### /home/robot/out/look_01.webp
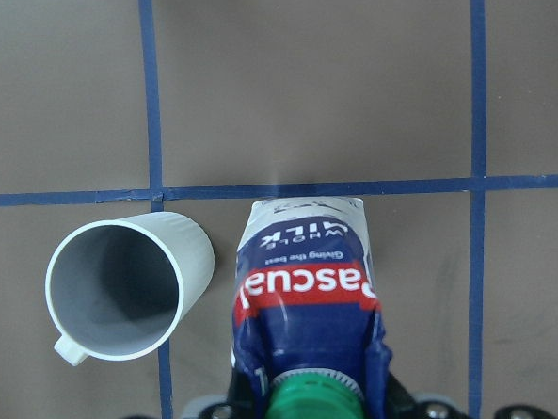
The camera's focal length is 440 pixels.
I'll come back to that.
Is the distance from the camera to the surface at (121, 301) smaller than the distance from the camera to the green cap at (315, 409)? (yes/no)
No

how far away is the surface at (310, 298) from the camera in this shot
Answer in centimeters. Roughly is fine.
About 13 centimetres

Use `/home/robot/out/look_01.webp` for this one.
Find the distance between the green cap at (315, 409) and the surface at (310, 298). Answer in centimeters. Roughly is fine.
About 3 centimetres

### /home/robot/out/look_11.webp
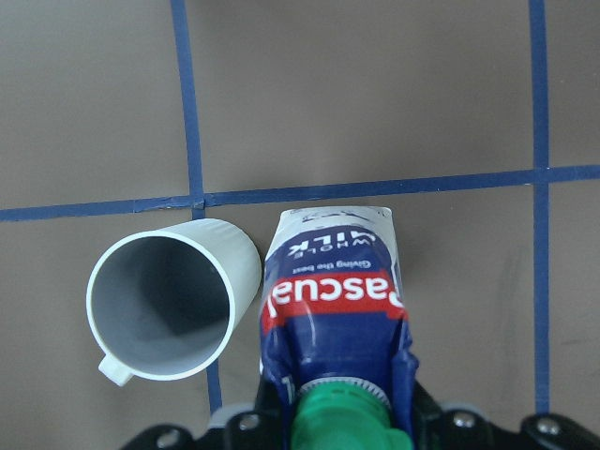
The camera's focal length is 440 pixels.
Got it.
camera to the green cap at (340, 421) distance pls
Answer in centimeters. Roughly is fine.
About 12 centimetres

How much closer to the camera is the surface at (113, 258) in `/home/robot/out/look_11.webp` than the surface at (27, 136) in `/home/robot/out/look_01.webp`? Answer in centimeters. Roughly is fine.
11 centimetres

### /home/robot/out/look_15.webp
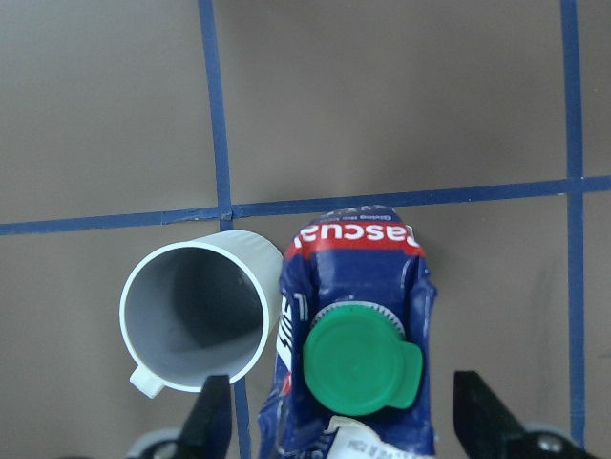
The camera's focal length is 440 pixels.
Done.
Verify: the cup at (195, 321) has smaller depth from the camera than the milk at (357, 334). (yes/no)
No

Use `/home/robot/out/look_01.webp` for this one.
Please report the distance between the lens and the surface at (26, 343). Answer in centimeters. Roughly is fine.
About 36 centimetres

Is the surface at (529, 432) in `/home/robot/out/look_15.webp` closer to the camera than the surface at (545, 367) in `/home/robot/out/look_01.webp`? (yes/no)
Yes

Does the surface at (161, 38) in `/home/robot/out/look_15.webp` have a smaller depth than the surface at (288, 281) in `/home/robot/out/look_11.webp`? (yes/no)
No

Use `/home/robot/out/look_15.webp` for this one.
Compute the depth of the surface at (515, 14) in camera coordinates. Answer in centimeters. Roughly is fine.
About 29 centimetres

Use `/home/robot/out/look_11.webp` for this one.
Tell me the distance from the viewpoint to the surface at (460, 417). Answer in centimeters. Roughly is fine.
About 11 centimetres

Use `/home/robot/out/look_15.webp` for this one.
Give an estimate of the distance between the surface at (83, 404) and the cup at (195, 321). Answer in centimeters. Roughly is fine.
About 14 centimetres

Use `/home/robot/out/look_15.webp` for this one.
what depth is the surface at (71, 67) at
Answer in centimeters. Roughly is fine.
About 33 centimetres

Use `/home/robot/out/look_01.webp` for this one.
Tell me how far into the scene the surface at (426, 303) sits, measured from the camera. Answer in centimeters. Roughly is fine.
About 33 centimetres

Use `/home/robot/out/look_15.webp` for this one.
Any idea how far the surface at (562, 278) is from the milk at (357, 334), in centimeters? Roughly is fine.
About 23 centimetres

